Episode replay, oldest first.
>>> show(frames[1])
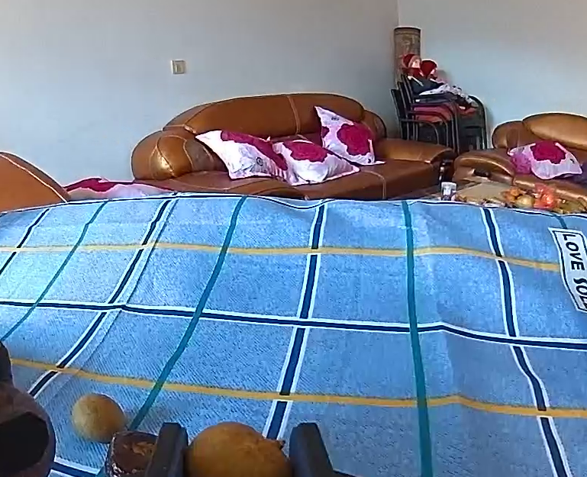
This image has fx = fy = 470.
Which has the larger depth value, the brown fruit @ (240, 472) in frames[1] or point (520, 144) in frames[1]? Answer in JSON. {"estimate": "point (520, 144) in frames[1]"}
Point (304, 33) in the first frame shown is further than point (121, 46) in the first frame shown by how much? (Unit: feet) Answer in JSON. {"estimate_ft": 3.2}
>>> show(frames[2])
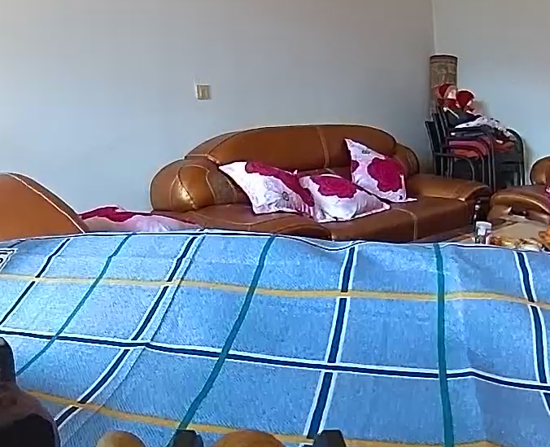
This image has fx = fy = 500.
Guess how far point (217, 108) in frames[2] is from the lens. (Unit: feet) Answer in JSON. {"estimate_ft": 9.7}
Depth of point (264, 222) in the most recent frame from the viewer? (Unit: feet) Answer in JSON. {"estimate_ft": 7.2}
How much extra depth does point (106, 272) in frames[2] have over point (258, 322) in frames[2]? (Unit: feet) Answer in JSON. {"estimate_ft": 0.3}
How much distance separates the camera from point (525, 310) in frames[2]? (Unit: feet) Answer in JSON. {"estimate_ft": 1.1}
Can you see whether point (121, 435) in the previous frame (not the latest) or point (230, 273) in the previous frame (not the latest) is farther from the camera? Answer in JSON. {"estimate": "point (230, 273) in the previous frame (not the latest)"}
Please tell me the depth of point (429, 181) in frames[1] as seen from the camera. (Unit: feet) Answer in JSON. {"estimate_ft": 10.3}
